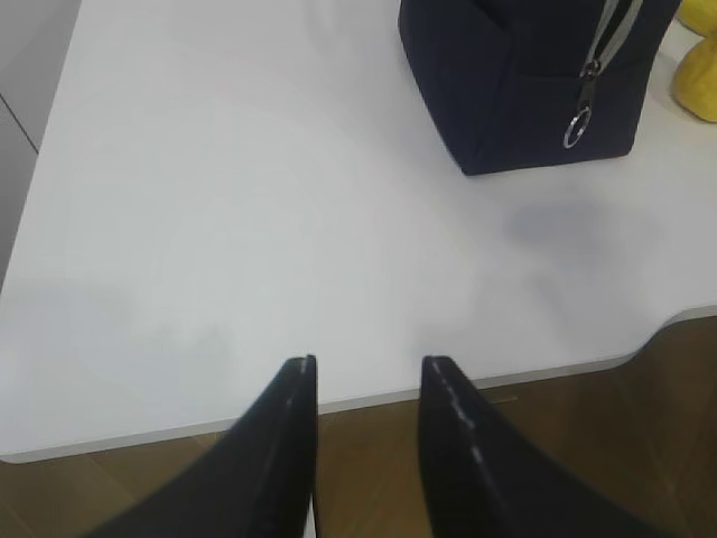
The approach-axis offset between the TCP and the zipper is 29 centimeters.
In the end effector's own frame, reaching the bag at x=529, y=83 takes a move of 11 centimeters to the right, 4 centimeters up and 29 centimeters forward.
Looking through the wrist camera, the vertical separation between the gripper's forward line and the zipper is 6 centimeters up.
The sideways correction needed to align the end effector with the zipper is 16 centimeters to the right.
